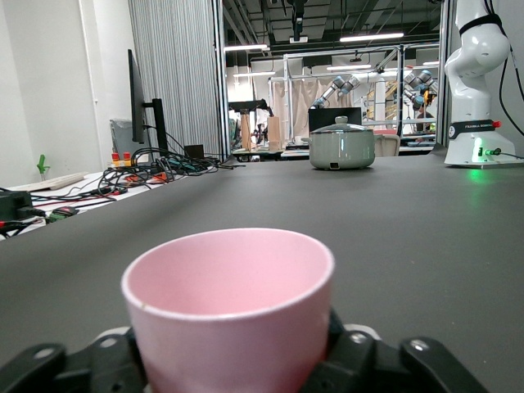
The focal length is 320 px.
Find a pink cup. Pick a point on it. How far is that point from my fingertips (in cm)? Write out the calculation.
Where the fingertips would meet: pixel (244, 319), depth ≈ 16.4 cm
Pink cup: pixel (228, 306), depth ≈ 14.0 cm
Ahead = object depth − fingertip depth = 14.0 − 16.4 = -2.4 cm
Right of the fingertips ≈ -0.6 cm
Down from the fingertips ≈ -1.5 cm
Straight-line distance = √(ahead² + right² + down²) = √((-2.4)² + (-0.6)² + (-1.5)²) = 2.9 cm
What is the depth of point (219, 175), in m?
1.178
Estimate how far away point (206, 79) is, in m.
2.880
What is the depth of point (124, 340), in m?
0.113
